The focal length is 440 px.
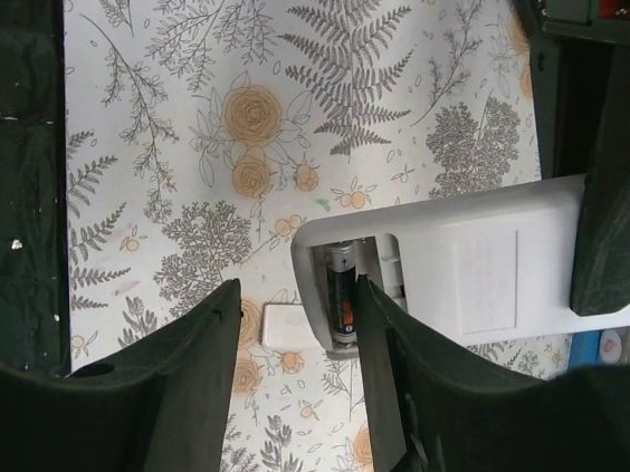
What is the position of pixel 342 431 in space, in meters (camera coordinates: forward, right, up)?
(0.364, 0.022, -0.162)

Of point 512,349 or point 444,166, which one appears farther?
point 512,349

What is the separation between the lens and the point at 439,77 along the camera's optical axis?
333mm

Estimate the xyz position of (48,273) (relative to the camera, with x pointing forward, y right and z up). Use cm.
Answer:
(27.0, -16.8, -2.4)

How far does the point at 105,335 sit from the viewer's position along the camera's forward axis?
28.6 centimetres

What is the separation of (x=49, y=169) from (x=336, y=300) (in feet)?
0.693

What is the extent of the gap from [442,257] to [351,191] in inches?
7.79

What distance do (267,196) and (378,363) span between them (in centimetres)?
21.3

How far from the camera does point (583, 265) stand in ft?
0.417

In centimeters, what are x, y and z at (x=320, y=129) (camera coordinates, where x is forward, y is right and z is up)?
(30.9, 0.3, 7.5)

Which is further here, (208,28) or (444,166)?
(444,166)

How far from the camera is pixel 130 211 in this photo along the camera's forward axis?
10.89 inches

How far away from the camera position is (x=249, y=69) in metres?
0.285

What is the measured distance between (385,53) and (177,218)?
0.617 ft

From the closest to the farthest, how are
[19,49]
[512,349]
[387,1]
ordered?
[19,49]
[387,1]
[512,349]

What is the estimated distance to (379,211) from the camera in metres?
0.135

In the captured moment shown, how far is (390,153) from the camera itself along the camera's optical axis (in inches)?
13.03

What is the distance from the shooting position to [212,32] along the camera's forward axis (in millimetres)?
273

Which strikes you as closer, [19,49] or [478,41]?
[19,49]

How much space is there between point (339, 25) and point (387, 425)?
0.908ft

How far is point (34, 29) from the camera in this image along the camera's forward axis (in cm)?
24.3

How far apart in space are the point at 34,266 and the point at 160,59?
150mm

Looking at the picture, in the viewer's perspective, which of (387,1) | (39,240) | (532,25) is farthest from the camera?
(532,25)
